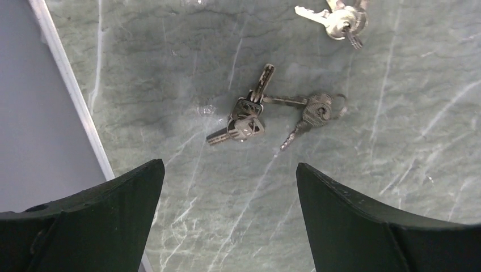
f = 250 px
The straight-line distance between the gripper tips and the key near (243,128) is 2.8 centimetres.
